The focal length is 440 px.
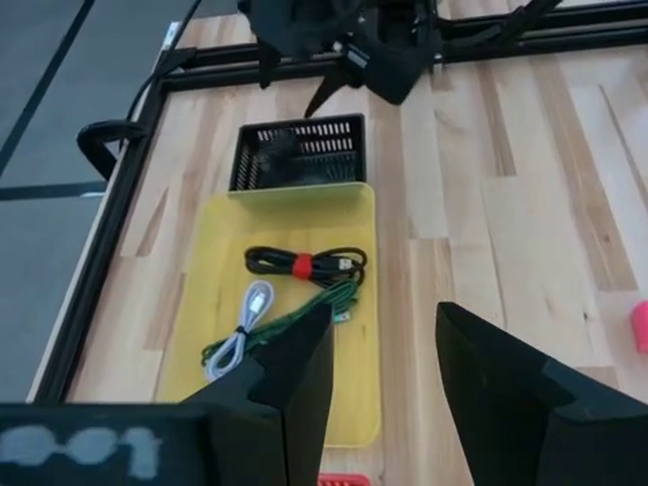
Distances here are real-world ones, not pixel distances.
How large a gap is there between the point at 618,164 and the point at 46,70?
9.118 feet

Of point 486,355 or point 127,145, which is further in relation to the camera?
point 127,145

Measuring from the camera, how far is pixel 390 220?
1.651 feet

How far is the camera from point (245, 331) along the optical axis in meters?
0.43

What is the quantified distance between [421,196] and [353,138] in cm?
11.1

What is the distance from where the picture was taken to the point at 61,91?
7.499 feet

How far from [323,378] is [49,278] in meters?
1.85

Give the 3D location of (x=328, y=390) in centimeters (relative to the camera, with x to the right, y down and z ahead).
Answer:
(0.1, 3.2, 9.6)

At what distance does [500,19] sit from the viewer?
0.62 m

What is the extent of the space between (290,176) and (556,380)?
514 mm

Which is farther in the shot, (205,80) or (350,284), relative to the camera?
(205,80)

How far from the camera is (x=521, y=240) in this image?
45.9 cm

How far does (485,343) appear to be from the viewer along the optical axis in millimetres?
79

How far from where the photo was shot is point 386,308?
448 millimetres

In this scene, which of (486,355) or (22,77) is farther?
(22,77)

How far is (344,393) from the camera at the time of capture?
0.41m

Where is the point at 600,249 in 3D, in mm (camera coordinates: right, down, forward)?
(288, 6, 438)

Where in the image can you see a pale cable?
(238, 336)
